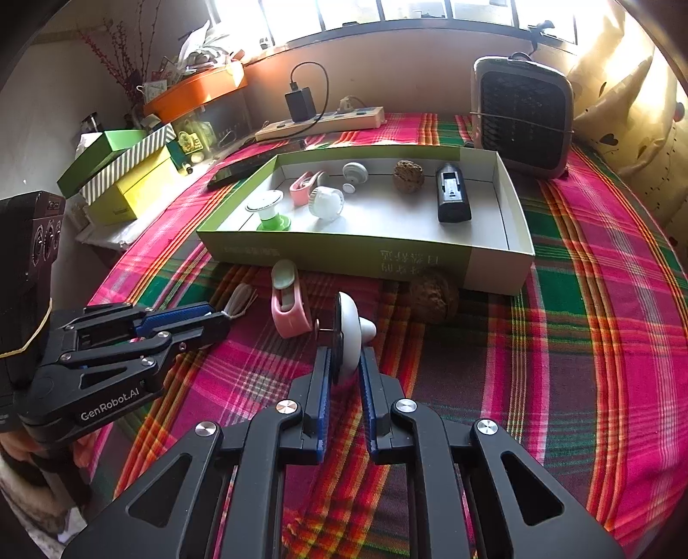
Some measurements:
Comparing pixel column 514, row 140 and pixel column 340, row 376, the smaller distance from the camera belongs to pixel column 340, row 376.
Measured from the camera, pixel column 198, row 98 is 0.40 m away.
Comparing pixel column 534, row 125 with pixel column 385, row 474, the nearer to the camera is pixel column 385, row 474.
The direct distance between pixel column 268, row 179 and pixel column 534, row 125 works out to 0.29 m.
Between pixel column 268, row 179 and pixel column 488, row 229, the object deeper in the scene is pixel column 268, row 179.
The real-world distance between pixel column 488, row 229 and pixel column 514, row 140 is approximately 0.13 m.
